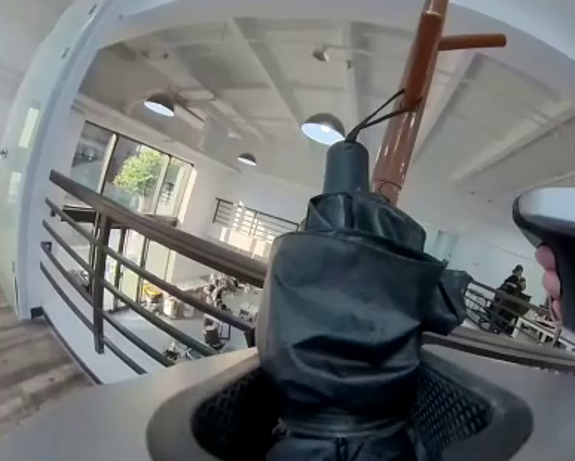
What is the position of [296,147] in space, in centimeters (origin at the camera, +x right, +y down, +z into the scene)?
(18.3, -217.5, 580.7)

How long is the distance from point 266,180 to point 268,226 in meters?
1.285

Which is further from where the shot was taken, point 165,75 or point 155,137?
point 155,137

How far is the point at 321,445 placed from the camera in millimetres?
70

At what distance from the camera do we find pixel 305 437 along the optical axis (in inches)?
2.93

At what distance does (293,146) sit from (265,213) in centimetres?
198.4

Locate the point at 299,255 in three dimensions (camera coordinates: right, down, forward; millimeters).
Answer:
(4, 9, 87)

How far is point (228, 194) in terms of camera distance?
21.876ft

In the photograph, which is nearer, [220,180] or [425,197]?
[425,197]

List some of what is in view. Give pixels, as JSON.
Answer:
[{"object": "thin black strap", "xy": [376, 116]}]

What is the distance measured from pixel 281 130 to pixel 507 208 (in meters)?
6.235

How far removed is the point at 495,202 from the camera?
13.756 feet

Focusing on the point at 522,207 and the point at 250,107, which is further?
the point at 250,107

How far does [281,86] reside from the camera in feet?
11.989

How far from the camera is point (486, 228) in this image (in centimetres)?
435.7

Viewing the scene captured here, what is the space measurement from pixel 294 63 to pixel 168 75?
233.6 cm

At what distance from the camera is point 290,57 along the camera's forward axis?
2.938 metres

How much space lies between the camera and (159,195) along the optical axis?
216.38 inches
